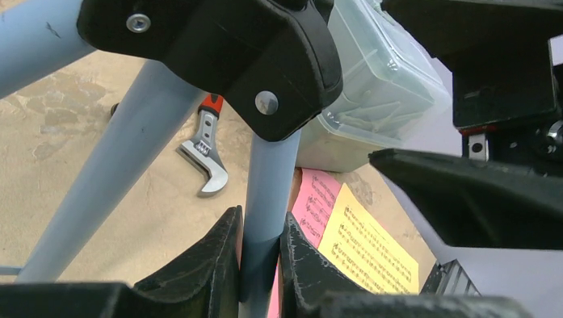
### i need the depth for the spot at [445, 186]
1. 2.2 inches
2. 6.0 inches
3. 3.6 inches
2

### Estimate the distance that separates the spot at [60, 49] and the spot at [1, 290].
1. 3.9 inches
2. 2.2 inches
2

### Distance from camera: which is greater, the spot at [1, 290] or the spot at [388, 223]?
1. the spot at [388, 223]
2. the spot at [1, 290]
1

### Which is nearest the camera out of the spot at [60, 49] and the spot at [404, 130]?
1. the spot at [60, 49]
2. the spot at [404, 130]
1

### Does the camera see the spot at [462, 190] at a greater distance than the spot at [71, 56]?
1. Yes
2. No
1

